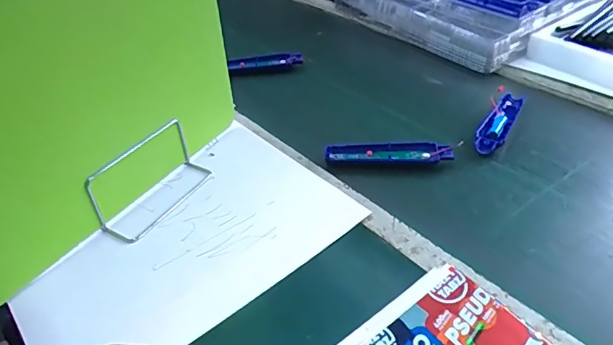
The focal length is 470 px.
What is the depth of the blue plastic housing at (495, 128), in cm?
69.2
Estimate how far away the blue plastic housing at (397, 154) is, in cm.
64.4
